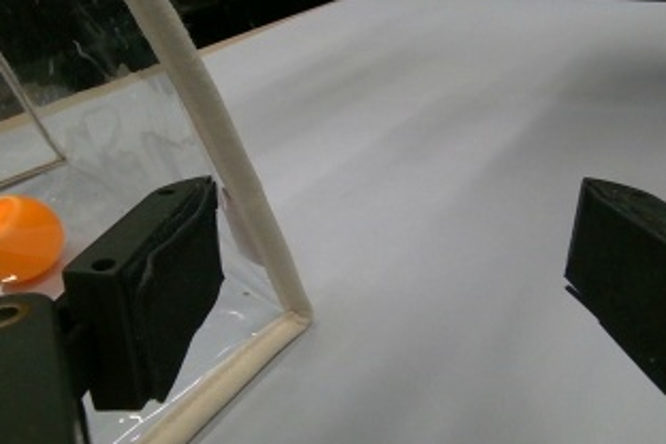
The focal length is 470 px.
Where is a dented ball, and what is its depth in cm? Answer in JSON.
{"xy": [11, 238], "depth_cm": 20.1}
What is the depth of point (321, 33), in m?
0.53
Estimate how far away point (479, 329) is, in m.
0.18
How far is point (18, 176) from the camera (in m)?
0.30
